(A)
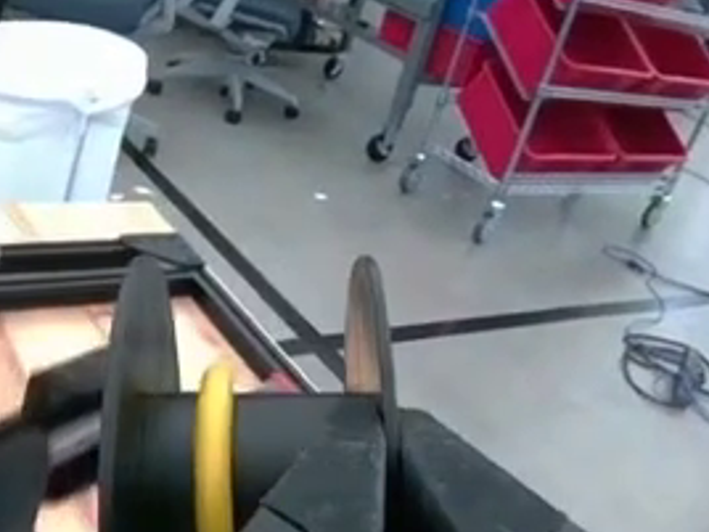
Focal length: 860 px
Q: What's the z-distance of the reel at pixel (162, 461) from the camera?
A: 0.11 m.
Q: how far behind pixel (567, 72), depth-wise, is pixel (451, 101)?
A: 0.58 m.
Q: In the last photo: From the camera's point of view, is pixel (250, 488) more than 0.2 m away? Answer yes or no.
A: No.
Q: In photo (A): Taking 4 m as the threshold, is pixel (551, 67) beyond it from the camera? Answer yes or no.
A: No.
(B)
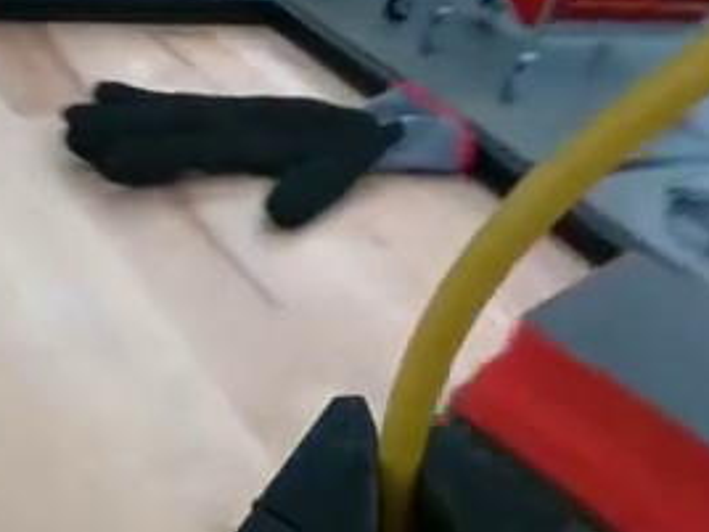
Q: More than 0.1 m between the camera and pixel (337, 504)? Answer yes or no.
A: No.
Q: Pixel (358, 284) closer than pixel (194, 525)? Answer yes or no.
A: No.
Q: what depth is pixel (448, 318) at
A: 0.09 m.
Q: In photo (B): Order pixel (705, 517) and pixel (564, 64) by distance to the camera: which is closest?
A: Pixel (705, 517).
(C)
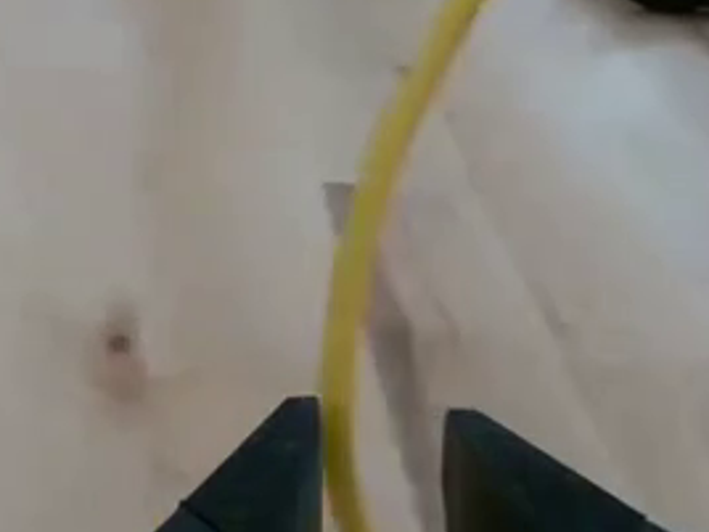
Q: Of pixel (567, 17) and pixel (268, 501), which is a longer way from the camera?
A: Pixel (567, 17).
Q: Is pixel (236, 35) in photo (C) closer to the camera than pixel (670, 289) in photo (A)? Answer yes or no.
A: Yes.
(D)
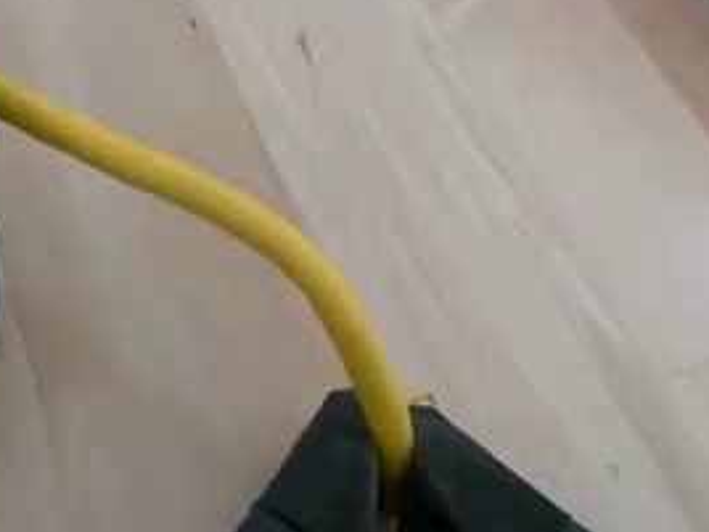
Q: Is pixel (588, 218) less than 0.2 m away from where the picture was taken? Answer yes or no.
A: Yes.
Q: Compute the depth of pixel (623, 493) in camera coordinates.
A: 0.12 m.
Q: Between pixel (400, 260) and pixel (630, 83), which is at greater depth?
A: Pixel (630, 83).
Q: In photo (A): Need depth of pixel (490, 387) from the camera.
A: 2.29 m.
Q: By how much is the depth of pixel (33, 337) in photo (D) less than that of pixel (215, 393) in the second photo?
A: 0.18 m.
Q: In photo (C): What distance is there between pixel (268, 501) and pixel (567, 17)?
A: 0.29 m.
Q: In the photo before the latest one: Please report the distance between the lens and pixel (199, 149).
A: 0.21 m.
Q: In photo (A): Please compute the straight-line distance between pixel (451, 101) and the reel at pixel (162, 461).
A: 3.59 m.
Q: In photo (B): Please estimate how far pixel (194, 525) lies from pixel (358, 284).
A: 0.15 m.
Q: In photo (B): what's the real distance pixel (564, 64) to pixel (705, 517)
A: 3.45 m.
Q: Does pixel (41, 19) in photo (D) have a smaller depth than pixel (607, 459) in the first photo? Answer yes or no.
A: Yes.
